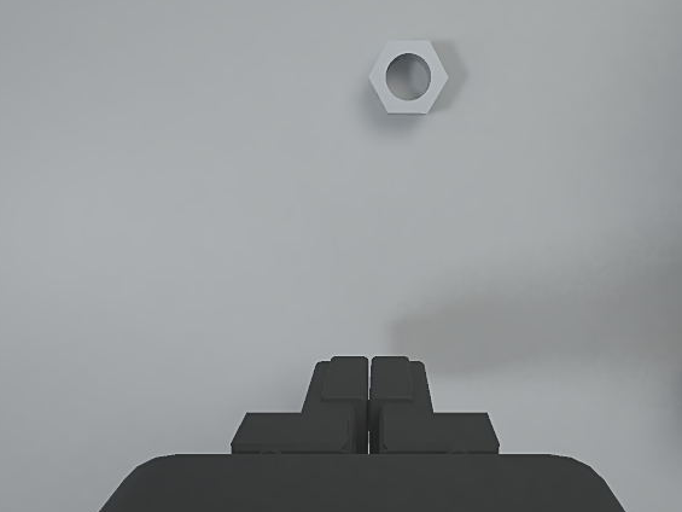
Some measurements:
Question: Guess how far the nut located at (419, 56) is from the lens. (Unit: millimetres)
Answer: 147

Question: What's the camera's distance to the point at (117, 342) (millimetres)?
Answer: 182

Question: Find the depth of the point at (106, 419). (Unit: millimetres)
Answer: 187

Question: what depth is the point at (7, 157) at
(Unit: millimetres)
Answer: 172

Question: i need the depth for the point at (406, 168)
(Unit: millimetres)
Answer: 164

